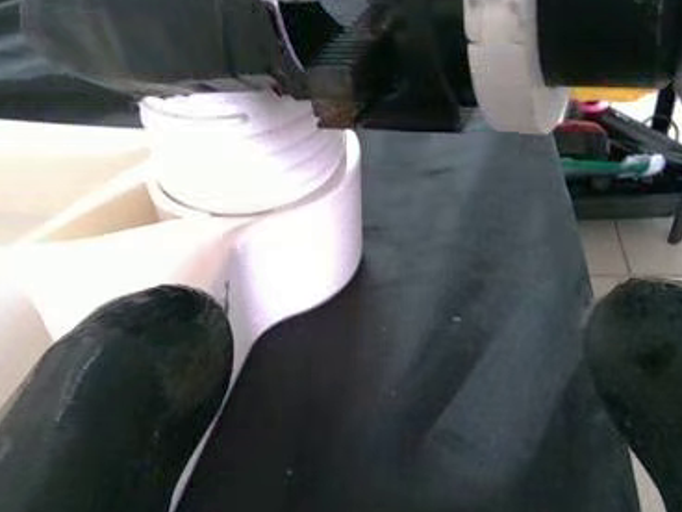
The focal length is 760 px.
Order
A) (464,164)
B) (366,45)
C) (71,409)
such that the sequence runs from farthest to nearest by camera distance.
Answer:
(464,164), (366,45), (71,409)

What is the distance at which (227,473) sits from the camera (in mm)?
178

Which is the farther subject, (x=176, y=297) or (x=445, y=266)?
(x=445, y=266)

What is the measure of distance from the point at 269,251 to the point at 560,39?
0.361 ft

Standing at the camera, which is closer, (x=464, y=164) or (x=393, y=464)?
(x=393, y=464)

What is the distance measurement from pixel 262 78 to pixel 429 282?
0.377ft

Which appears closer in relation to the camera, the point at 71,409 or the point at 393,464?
the point at 71,409

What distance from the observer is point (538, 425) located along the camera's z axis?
0.589 ft

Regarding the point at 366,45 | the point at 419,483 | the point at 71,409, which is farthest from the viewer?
the point at 419,483

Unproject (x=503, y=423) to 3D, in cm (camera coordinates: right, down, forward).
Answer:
(3.9, 4.0, 18.1)

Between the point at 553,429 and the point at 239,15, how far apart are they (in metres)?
0.120

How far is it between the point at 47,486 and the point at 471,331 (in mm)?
156

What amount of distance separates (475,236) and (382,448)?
83 mm

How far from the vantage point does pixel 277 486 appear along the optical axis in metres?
0.174

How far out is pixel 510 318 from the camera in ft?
0.680

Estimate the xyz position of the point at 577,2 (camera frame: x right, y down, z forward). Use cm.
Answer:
(3.1, -3.3, 9.9)

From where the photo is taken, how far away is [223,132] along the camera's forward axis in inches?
6.97

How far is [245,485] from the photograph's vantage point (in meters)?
0.175

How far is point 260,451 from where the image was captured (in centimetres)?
18.2

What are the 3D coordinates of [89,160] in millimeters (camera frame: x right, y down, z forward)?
(-73, -28, 220)

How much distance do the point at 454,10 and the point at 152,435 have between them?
6.8cm

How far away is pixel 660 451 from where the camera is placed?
8.1 cm

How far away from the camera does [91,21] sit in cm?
12.8
